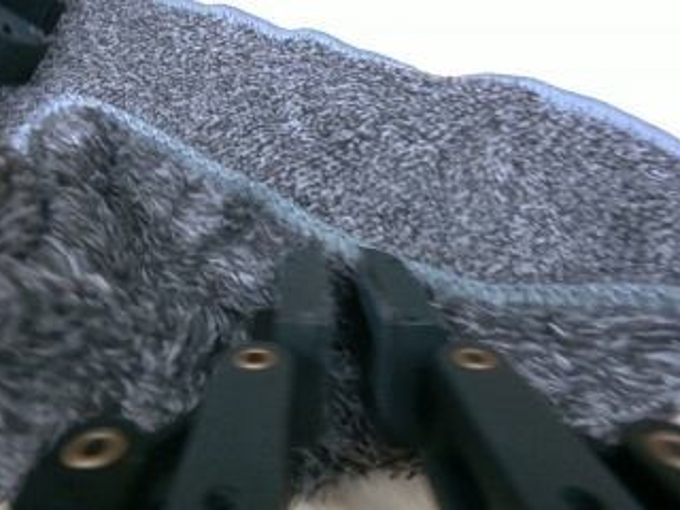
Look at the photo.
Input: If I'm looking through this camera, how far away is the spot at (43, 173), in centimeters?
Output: 9.0
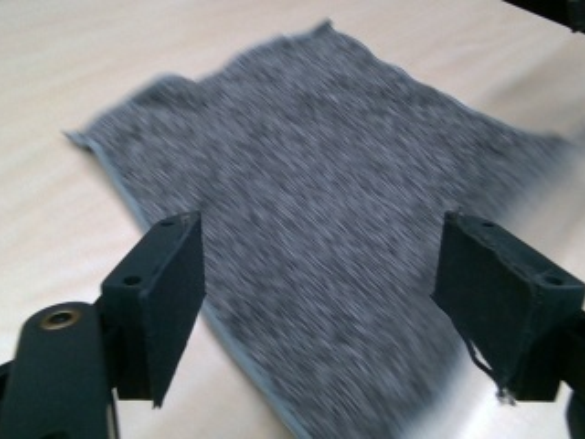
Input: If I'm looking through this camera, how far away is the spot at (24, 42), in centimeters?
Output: 34.4
